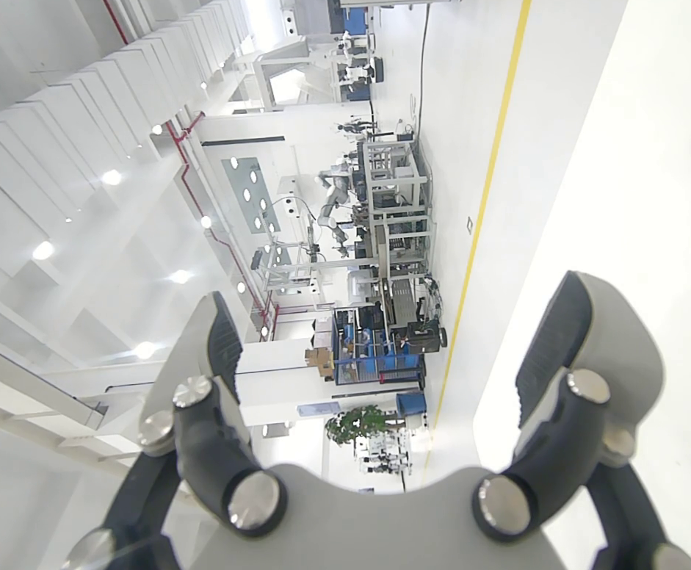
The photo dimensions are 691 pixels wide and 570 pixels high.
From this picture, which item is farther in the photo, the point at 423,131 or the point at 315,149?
the point at 315,149

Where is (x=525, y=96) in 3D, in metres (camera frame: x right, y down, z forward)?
(0.985, -1.029, 1.628)

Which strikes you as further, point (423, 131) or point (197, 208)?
point (197, 208)

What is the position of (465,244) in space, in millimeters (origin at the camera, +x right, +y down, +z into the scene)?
(1120, -375, 2905)

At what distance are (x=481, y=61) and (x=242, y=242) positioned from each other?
20.452 feet

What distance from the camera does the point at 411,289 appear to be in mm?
4707

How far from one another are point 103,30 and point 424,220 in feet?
16.424

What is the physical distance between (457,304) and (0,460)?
17.837 ft

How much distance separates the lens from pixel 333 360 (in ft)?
18.454

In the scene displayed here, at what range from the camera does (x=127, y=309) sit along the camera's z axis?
5.343 m

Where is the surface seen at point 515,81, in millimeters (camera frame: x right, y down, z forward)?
(983, -1169, 1719)

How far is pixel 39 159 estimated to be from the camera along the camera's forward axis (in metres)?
3.399

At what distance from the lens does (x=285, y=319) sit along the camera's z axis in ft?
23.217

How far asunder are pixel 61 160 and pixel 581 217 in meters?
4.638

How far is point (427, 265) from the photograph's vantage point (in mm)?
4684

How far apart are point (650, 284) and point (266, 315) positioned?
282.65 inches

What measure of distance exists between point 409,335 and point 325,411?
2.554 m

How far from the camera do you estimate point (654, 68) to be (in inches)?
8.29

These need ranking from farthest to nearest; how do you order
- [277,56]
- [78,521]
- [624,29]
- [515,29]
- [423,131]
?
1. [277,56]
2. [78,521]
3. [423,131]
4. [515,29]
5. [624,29]

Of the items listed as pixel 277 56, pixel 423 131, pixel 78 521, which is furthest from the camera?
pixel 277 56

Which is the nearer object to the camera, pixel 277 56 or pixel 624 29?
pixel 624 29

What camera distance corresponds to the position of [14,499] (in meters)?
4.365

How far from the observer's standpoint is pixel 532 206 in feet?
5.474
